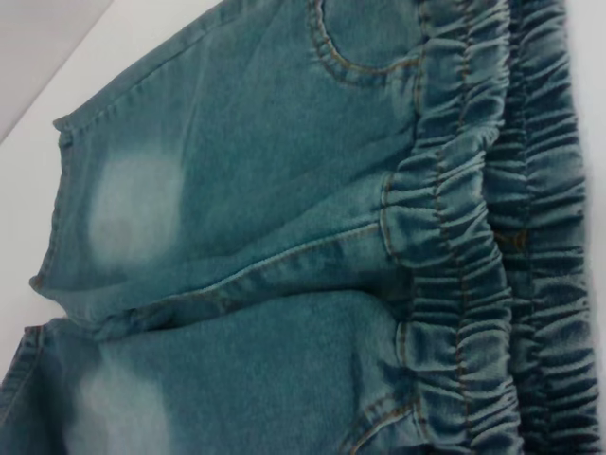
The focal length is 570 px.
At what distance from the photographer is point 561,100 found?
0.228 metres

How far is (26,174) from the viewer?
2.266ft

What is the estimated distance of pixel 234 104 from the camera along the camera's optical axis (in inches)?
15.28

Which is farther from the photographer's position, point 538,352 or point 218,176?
point 218,176

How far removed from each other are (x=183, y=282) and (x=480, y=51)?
0.215m

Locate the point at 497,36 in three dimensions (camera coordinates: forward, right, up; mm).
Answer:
(235, 77, 78)

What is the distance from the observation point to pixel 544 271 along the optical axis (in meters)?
0.225

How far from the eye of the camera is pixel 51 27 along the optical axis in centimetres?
59.1

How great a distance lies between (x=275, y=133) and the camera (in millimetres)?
351

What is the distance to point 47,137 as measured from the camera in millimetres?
658

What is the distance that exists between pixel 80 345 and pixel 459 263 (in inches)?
13.36

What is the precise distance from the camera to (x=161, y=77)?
46.9cm

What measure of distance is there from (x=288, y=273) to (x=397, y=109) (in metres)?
0.097

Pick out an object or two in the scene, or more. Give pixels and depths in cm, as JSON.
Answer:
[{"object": "shorts", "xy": [284, 236], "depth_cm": 29.0}]

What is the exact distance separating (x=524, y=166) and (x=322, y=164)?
11.3cm

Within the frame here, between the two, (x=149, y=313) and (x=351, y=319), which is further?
(x=149, y=313)

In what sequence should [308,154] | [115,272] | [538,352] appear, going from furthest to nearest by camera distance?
[115,272], [308,154], [538,352]

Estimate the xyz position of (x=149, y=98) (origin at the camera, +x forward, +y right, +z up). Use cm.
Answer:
(48.0, -13.2, 10.9)
